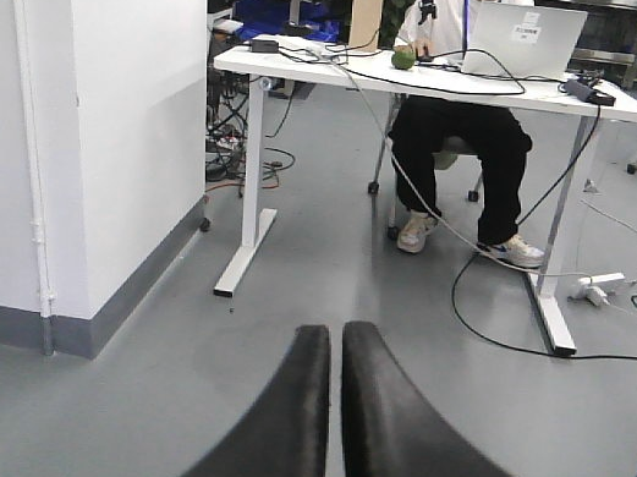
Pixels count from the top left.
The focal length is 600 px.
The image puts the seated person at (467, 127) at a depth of 2.10 m.
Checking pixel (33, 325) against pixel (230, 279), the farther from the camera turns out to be pixel (230, 279).
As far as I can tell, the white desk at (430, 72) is 1.82 m from the camera.
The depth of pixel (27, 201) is 1.44 m.
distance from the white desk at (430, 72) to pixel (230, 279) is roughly 0.91 m
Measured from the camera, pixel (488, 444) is 1.50 m away.
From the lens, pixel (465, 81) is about 1.75 m away.
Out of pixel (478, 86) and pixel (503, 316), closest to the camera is pixel (478, 86).
